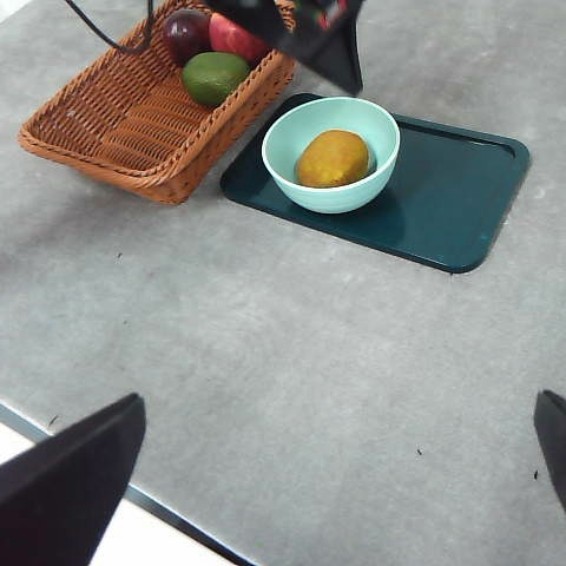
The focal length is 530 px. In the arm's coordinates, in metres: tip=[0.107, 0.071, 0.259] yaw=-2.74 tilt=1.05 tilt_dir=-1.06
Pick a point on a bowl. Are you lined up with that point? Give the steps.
Bowl: at (288, 137)
Going straight down, the gripper lands: below the picture
Error right in the picture ≈ -0.082 m
Error up in the picture ≈ 0.355 m
Picture right, in the arm's axes = (cos(yaw), sin(yaw)) = (cos(-2.74), sin(-2.74)) = (-0.920, -0.391)
Picture up, in the arm's axes = (-sin(yaw), cos(yaw)) = (0.391, -0.920)
Move = error right × picture right + error up × picture up = -0.082 × (-0.920, -0.391) + 0.355 × (0.391, -0.920) = (0.214, -0.295) m
Target = tip + move = (0.107, 0.071) + (0.214, -0.295) = (0.321, -0.224) m
Distance to move = √(0.214² + (-0.295)²) = 0.364 m
Lined up (within 0.02 m)? 0.364 ≥ 0.02, so no
